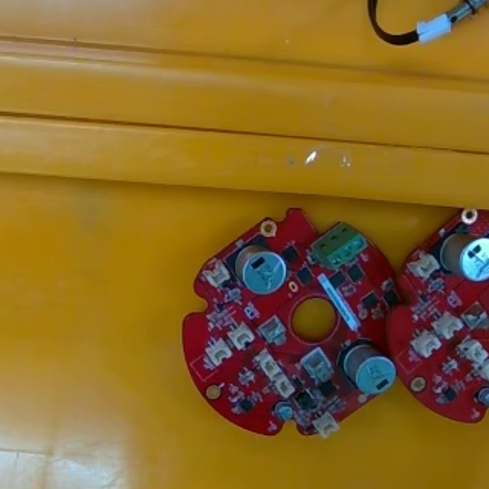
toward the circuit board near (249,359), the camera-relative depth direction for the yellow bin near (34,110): farther
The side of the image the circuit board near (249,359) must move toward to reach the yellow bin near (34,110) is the left.
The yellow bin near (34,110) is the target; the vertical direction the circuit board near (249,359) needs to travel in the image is up.
